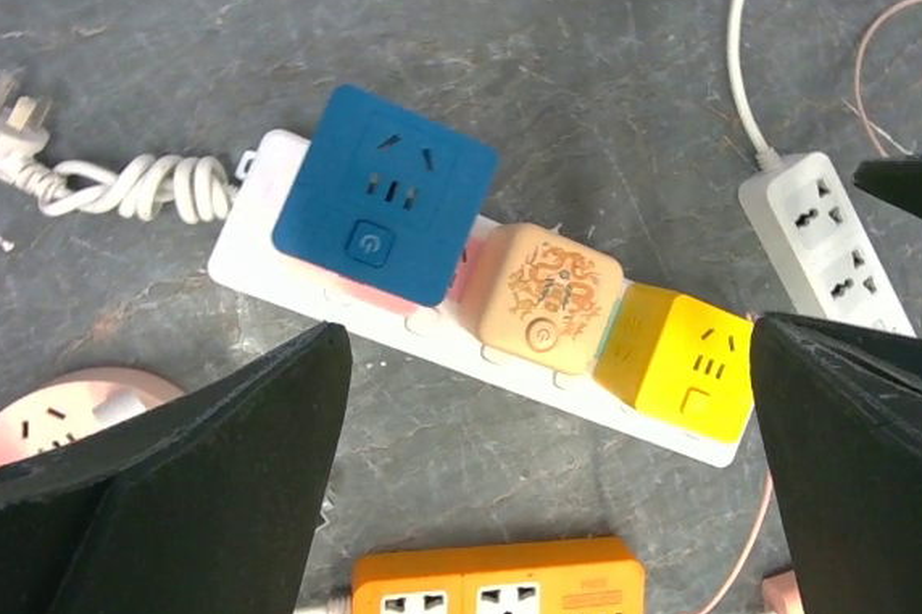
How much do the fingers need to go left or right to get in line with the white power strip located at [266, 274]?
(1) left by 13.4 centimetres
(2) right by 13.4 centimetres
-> (1) left by 13.4 centimetres
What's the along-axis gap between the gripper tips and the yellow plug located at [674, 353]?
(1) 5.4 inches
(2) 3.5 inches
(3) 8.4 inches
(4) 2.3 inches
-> (2) 3.5 inches
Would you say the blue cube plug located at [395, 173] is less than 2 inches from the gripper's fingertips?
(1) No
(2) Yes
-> (1) No
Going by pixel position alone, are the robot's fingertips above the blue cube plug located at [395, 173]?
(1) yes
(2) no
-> (2) no
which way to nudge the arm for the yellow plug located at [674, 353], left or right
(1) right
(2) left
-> (1) right
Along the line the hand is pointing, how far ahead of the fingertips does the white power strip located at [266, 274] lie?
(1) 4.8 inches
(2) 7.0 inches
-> (1) 4.8 inches
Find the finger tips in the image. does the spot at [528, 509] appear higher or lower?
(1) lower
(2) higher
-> (1) lower
